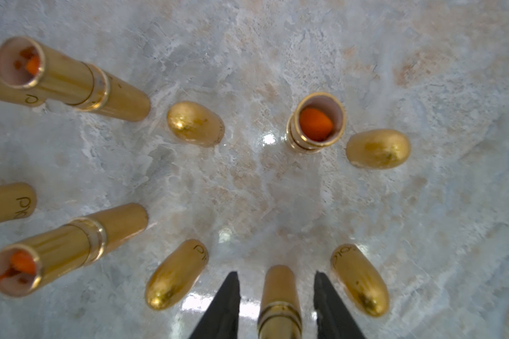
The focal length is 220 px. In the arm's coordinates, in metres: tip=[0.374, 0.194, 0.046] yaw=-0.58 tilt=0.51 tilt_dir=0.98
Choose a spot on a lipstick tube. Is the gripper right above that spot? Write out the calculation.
Lipstick tube: at (281, 302)
Spot straight below the gripper: (281, 251)
Error right in the picture ≈ -0.001 m
Error up in the picture ≈ -0.008 m
Picture right, in the arm's axes = (cos(yaw), sin(yaw)) = (cos(-0.58), sin(-0.58)) = (0.836, -0.548)
Picture up, in the arm's axes = (-sin(yaw), cos(yaw)) = (0.548, 0.836)
Move = error right · picture right + error up · picture up = -0.001 · (0.836, -0.548) + (-0.008) · (0.548, 0.836) = (-0.005, -0.006) m
New position = tip + move = (0.374, 0.194) + (-0.005, -0.006) = (0.369, 0.188) m
Length of the move = √((-0.005)² + (-0.006)²) = 0.008 m
Lined up (within 0.02 m)? 0.008 < 0.02, so yes
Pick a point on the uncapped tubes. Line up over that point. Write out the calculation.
Uncapped tubes: at (317, 123)
Spot straight below the gripper: (281, 251)
Error right in the picture ≈ 0.010 m
Error up in the picture ≈ 0.061 m
Picture right, in the arm's axes = (cos(yaw), sin(yaw)) = (cos(-0.58), sin(-0.58)) = (0.836, -0.548)
Picture up, in the arm's axes = (-sin(yaw), cos(yaw)) = (0.548, 0.836)
Move = error right · picture right + error up · picture up = 0.010 · (0.836, -0.548) + 0.061 · (0.548, 0.836) = (0.042, 0.046) m
New position = tip + move = (0.374, 0.194) + (0.042, 0.046) = (0.416, 0.240) m
Length of the move = √(0.042² + 0.046²) = 0.062 m
Lined up to begin with (within 0.02 m)? 0.062 ≥ 0.02, so no
